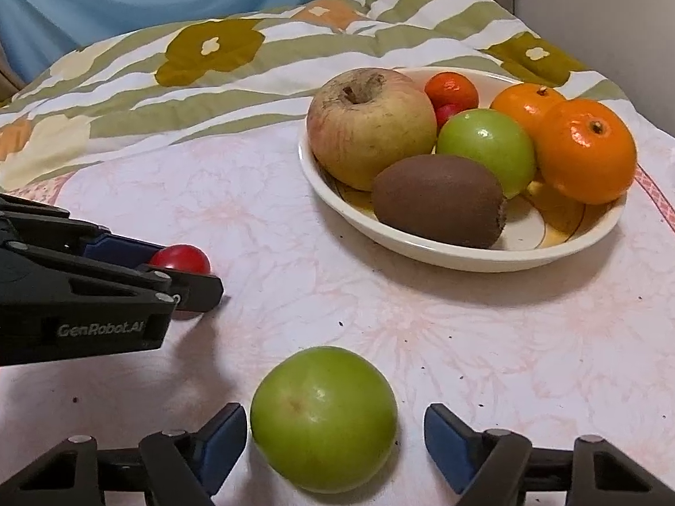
If this photo were flipped vertically, which side of the red fruit at pixel (186, 258) would the green apple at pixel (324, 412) appear on, right or left? -> right
Told to pick the object farther right in the photo, which should the robot choose: the green apple or the red fruit at pixel (186, 258)? -> the green apple
Towing the green apple and the red fruit at pixel (186, 258) away from the lens together, is the red fruit at pixel (186, 258) the trailing one? -> no
Ranking the objects by how close they appear to the image's bottom edge, closest first, does the red fruit at pixel (186, 258) rank above the green apple? -> no
With only the camera's flash as light, would the green apple receive less flash light than the red fruit at pixel (186, 258)? -> no
If you scatter-plot the objects' pixel coordinates on matplotlib's default y-up axes without inverting them, which of the green apple or the red fruit at pixel (186, 258) is plotted lower? -> the red fruit
